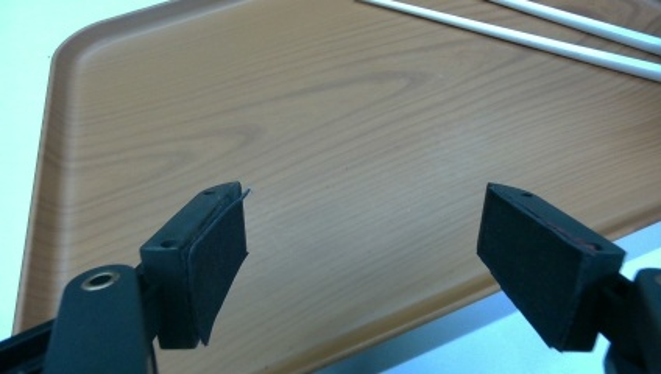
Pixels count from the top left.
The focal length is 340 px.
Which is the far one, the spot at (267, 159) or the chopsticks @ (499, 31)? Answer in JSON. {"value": "chopsticks @ (499, 31)"}
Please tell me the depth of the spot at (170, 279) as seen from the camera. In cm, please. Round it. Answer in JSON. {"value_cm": 7}
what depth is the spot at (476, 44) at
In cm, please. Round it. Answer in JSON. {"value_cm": 21}
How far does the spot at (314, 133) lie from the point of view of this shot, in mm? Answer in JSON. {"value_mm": 183}
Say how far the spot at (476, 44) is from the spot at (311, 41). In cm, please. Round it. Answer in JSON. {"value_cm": 10}
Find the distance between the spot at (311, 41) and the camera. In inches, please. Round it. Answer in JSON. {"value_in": 9}
